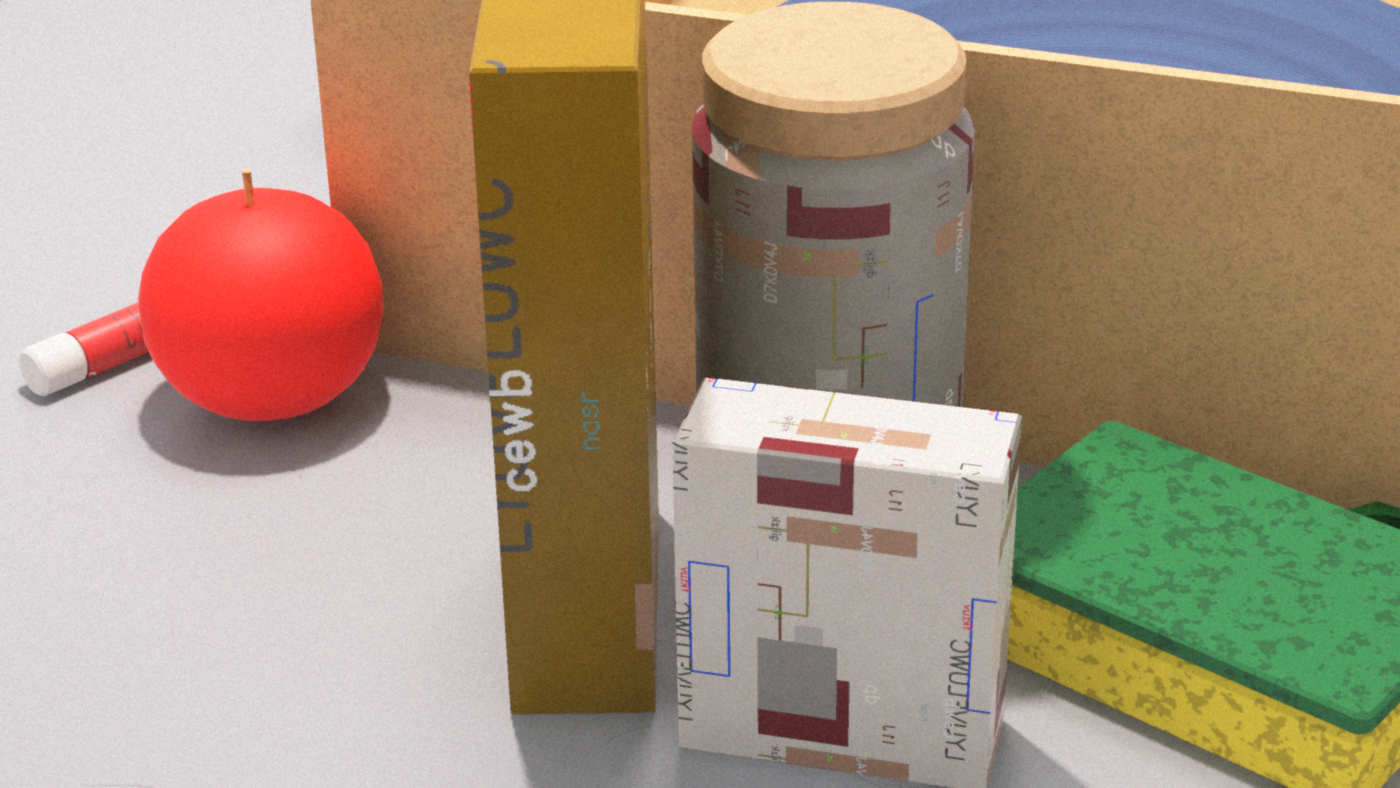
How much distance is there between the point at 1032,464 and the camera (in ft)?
2.323

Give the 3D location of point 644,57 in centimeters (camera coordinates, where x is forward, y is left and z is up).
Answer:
(59.6, 1.3, 7.8)

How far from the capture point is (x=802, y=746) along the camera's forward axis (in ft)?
1.953

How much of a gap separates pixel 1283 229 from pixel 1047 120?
6.5 centimetres

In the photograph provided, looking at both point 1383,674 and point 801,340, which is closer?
point 1383,674

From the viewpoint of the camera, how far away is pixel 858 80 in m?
0.600

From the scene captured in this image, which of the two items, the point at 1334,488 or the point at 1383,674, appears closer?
the point at 1383,674

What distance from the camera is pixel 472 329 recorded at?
2.460 ft

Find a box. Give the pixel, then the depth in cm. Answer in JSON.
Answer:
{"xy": [844, 580], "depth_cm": 56.8}

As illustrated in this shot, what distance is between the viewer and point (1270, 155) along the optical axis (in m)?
0.639

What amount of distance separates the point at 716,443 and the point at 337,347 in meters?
0.182

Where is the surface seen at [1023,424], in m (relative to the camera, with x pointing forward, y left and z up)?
(0.703, -0.088, -0.008)

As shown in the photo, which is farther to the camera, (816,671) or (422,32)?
(422,32)

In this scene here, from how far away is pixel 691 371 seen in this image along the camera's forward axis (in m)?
0.731

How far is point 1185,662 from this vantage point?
1.949 ft

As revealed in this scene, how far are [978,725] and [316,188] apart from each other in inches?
14.46

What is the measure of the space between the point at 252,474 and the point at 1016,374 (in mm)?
210

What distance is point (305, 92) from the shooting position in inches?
36.45
